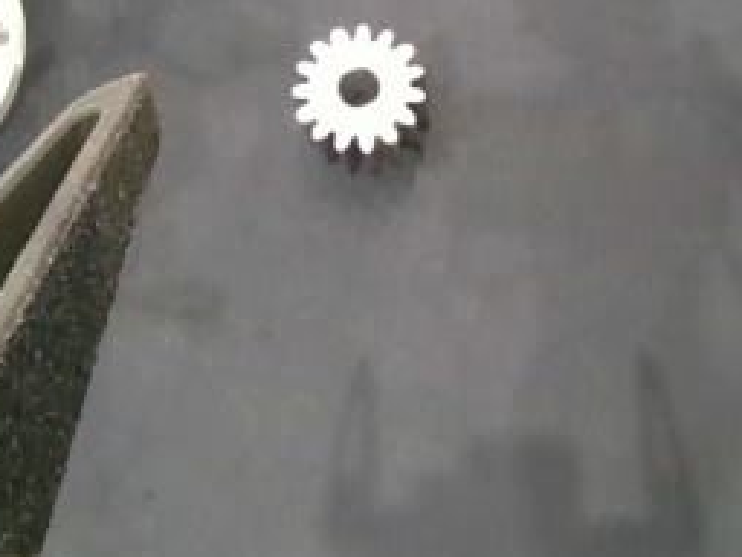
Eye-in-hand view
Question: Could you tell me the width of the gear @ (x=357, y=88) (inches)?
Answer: 1.7 in

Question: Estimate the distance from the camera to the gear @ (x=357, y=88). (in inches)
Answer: 14.2 in

